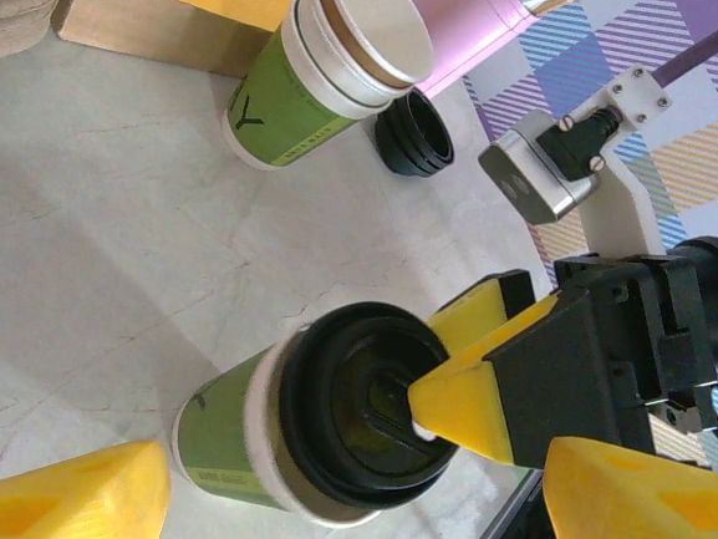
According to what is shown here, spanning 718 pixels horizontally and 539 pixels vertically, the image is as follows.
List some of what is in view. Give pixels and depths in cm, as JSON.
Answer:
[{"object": "cup", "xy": [228, 436], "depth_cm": 20.4}]

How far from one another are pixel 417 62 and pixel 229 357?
0.216 metres

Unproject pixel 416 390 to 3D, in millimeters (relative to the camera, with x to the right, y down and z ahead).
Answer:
(20, 43, 173)

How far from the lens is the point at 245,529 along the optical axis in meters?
0.275

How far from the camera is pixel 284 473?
0.599 ft

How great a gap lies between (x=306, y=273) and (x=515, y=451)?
24.7 cm

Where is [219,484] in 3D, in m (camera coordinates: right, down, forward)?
(-0.066, 0.103, 0.228)

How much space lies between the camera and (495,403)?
5.94 inches

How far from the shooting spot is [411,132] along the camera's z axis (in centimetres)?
46.6

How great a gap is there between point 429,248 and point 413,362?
1.001ft

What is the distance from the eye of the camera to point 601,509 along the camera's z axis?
74mm

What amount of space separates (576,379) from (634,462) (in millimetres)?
73

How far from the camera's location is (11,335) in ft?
0.750

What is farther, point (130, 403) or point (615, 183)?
point (130, 403)

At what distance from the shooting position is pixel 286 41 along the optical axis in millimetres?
291

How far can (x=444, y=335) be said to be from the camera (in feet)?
0.799

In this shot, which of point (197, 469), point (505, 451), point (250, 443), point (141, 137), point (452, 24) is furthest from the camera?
point (452, 24)

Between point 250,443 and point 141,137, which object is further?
point 141,137
